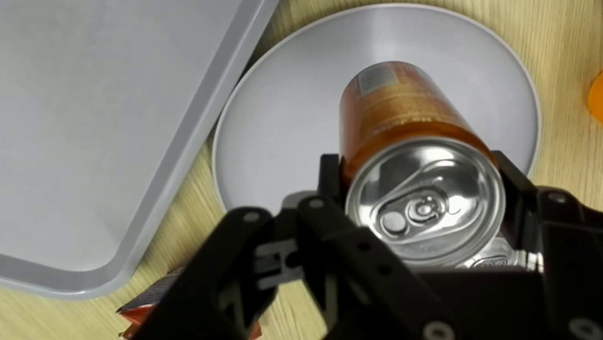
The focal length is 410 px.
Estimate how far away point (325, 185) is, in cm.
14.3
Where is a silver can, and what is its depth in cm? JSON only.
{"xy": [426, 196], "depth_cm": 13.9}
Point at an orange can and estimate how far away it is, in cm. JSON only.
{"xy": [396, 109], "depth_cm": 15.6}
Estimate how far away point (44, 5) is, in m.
0.257
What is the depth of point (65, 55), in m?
0.274
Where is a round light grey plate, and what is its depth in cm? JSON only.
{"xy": [278, 129], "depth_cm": 32.0}
